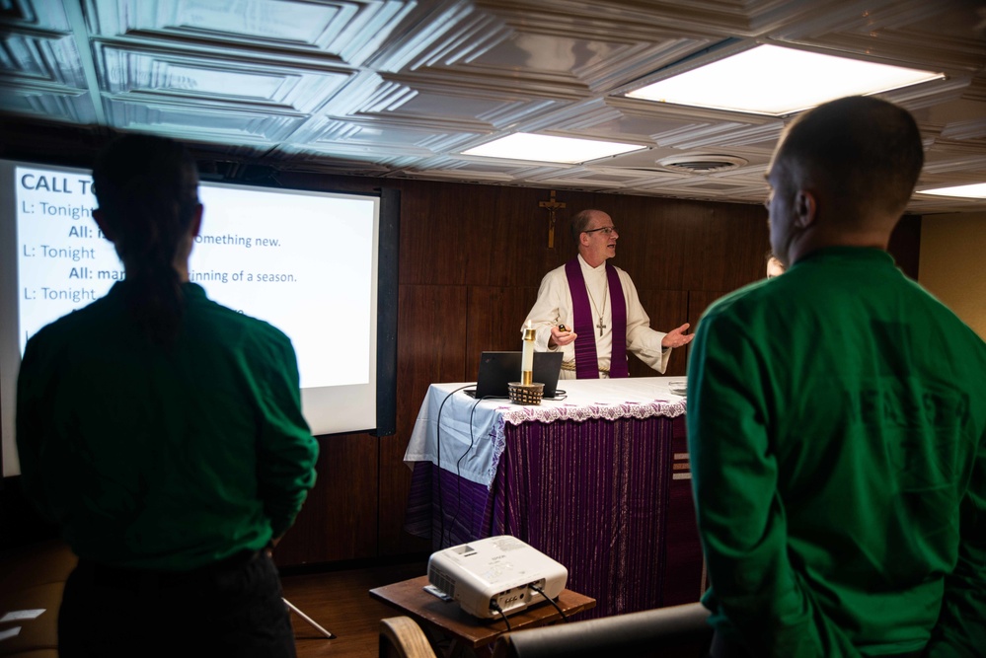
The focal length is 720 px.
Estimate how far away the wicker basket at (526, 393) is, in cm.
311.1
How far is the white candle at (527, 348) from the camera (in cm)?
316.2
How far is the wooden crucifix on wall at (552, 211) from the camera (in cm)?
483.2
